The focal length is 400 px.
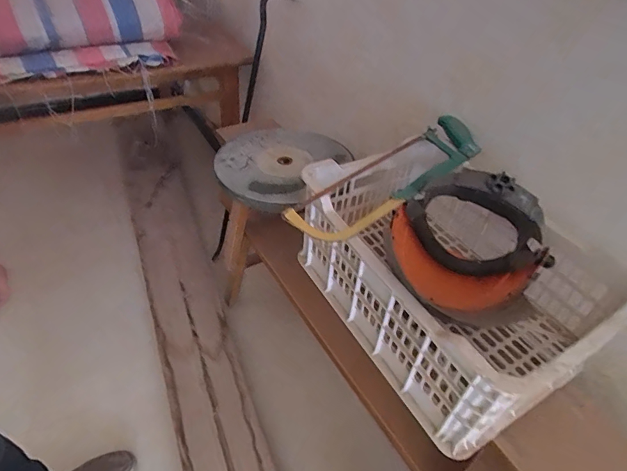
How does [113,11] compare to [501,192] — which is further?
[113,11]

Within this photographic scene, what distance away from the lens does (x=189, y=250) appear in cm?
167.8

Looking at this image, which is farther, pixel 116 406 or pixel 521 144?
pixel 116 406

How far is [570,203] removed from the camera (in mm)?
838

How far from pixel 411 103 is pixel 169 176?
4.666ft

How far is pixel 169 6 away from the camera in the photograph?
1.42 m

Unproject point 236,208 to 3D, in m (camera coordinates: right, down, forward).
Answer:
(-0.240, -0.085, 1.257)

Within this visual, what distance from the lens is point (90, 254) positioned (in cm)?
166.0

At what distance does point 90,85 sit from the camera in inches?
50.20

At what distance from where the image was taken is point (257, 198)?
0.95 metres

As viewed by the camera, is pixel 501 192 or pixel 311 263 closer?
pixel 501 192

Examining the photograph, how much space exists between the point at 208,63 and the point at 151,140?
2.431 ft

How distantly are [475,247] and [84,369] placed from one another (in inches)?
51.60

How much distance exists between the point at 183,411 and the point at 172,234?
2.594ft

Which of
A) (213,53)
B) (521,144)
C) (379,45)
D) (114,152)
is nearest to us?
(521,144)

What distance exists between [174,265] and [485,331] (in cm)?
124.8

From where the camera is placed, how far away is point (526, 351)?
2.142ft

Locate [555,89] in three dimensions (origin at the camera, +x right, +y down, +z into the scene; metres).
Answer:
(0.360, -0.216, 0.599)

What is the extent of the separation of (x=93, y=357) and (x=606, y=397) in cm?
145.7

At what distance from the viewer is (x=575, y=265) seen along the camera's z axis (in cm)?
65.6

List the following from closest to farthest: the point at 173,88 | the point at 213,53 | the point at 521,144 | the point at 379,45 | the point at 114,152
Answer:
the point at 521,144 → the point at 379,45 → the point at 213,53 → the point at 114,152 → the point at 173,88

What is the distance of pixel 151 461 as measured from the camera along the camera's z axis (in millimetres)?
1236

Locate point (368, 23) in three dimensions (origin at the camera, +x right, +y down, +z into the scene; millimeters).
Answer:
(151, -579, 1102)
